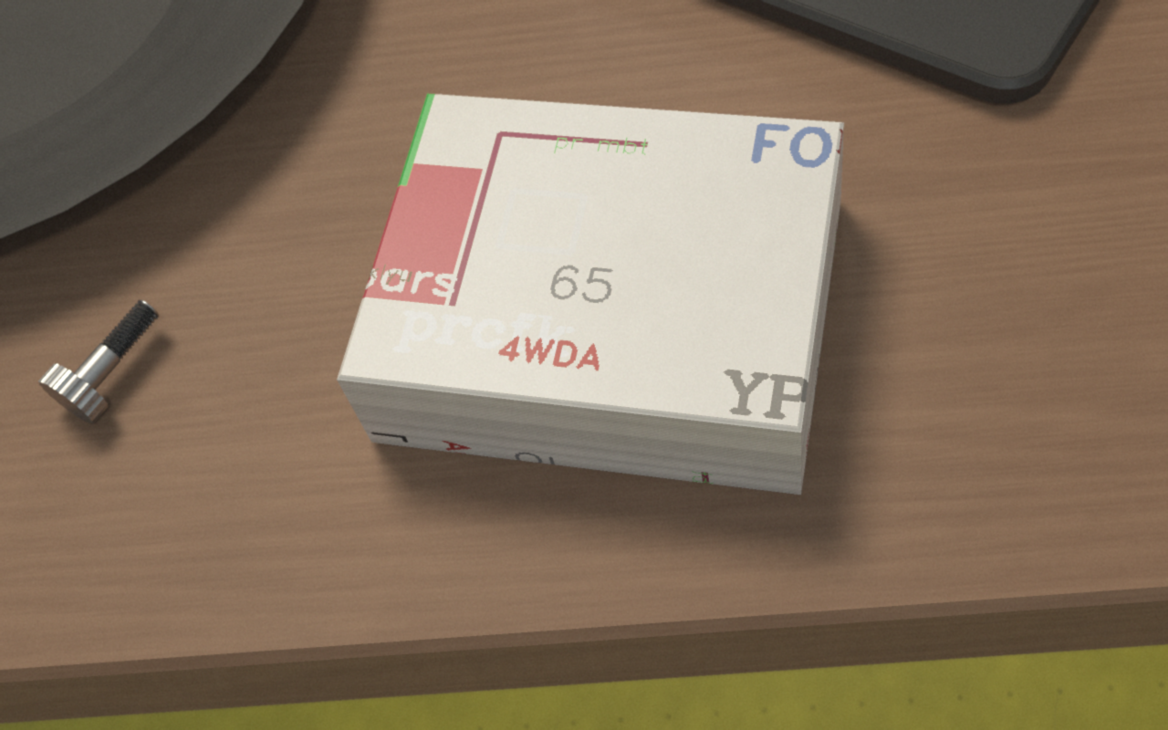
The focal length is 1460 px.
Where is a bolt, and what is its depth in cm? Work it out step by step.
Location: (97, 366)
Opposite edges: (62, 405), (151, 306)
Apparent size = √((151 − 62)² + (405 − 306)²) = 133 px
Physical size ≈ 2.9 cm
Distance from the camera = focal length × physical size / apparent size = 1460 × 2.9 / 133 = 31.8 cm
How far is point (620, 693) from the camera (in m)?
0.917
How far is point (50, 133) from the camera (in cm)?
35.2
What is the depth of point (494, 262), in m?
0.290
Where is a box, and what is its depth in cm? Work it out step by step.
Location: (603, 290)
Opposite edges: (377, 254), (825, 309)
Apparent size = √((825 − 377)² + (309 − 254)²) = 451 px
Physical size ≈ 9.0 cm
Distance from the camera = focal length × physical size / apparent size = 1460 × 9.0 / 451 = 29.1 cm
